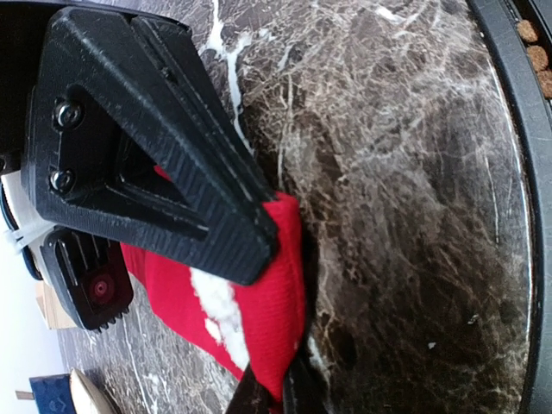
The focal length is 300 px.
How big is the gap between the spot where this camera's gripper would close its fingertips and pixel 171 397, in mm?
111

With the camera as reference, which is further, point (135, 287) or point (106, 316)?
point (135, 287)

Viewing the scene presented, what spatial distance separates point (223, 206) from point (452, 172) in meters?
0.058

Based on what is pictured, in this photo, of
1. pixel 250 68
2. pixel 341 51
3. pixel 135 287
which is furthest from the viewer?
pixel 135 287

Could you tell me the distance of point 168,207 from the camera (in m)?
0.082

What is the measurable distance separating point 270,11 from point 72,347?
0.518 meters

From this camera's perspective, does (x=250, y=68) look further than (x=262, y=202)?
Yes

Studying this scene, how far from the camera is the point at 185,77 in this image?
0.071 m

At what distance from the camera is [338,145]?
0.089 meters

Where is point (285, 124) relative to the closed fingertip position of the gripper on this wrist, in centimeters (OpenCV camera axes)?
(0.4, -8.2, 1.3)

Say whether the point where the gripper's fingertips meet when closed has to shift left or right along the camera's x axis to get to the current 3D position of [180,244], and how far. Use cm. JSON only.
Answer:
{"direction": "left", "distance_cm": 2.4}

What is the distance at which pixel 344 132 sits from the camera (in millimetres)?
88

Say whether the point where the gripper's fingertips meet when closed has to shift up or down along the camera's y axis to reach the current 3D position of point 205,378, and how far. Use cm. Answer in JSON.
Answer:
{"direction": "down", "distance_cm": 3.3}

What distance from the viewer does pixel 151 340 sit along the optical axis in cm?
16.7

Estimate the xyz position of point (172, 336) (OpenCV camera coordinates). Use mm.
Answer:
(-54, 72, 150)

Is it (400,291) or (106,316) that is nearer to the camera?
(400,291)

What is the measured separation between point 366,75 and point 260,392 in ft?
0.318

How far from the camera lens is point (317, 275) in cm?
9.2

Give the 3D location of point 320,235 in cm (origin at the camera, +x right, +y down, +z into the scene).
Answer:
(1.6, 0.8, 9.2)

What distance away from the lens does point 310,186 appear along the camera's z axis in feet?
0.313

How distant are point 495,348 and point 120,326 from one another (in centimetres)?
23.9

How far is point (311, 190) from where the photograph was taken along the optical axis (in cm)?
9.5

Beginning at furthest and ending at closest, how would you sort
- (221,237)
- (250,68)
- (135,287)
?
(135,287) → (250,68) → (221,237)

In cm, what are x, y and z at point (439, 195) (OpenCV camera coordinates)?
(4.4, -0.3, 6.8)

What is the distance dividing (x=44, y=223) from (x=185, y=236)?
0.291 feet

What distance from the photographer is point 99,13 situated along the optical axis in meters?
0.056
